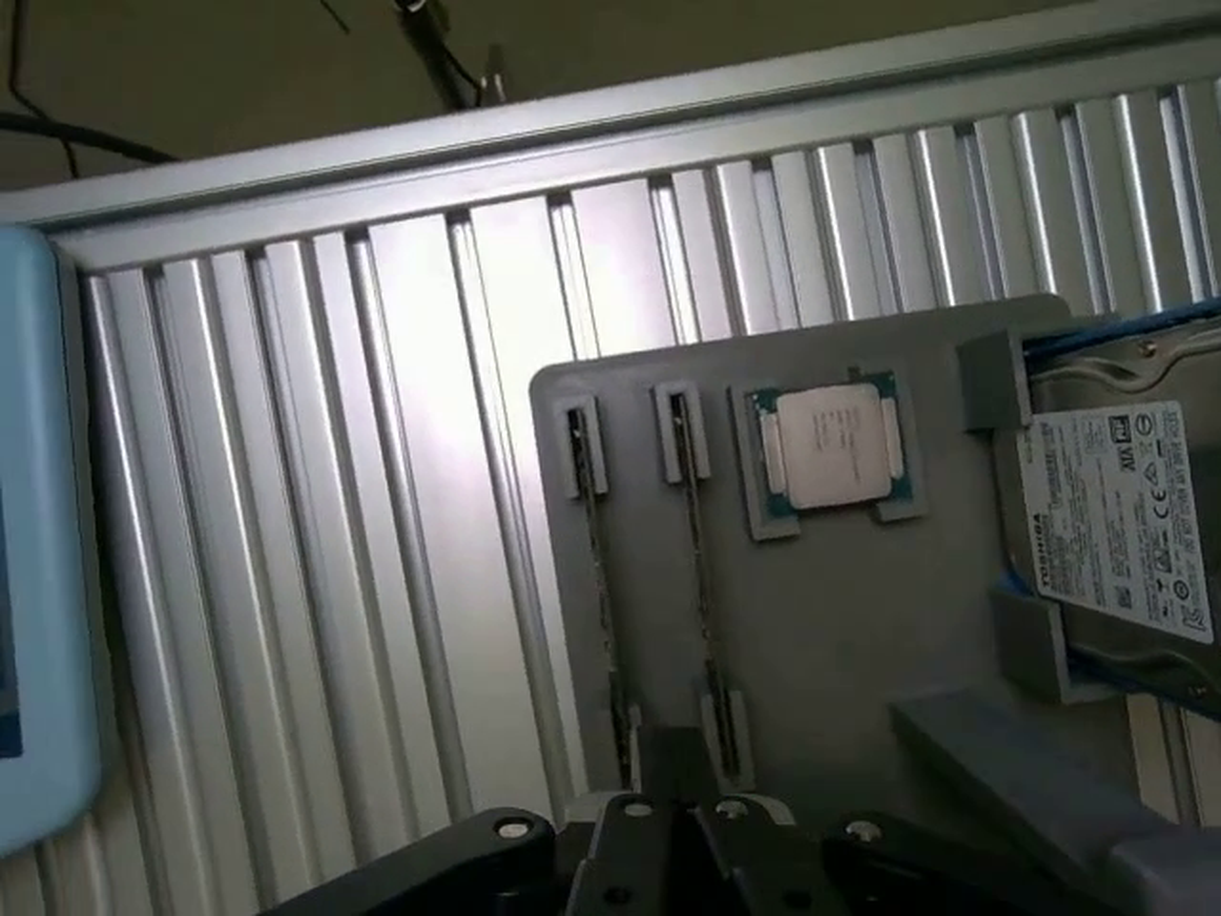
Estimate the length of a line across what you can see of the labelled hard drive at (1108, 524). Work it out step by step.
Physical span: about 11.0 cm
Edge pixels: (1108, 325), (1108, 680)
Span in pixels = 680 - 325 = 355 px
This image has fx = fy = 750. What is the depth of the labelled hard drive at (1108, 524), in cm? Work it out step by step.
Depth = focal length * physical span / span in pixels = 750 * 11.0 / 355 = 23.2 cm
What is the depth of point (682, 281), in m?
0.291
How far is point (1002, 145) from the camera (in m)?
0.291
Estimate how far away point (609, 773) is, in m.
0.269
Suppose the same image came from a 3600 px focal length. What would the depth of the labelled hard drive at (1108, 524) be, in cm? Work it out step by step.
Depth = focal length * physical span / span in pixels = 3600 * 11.0 / 355 = 111.5 cm
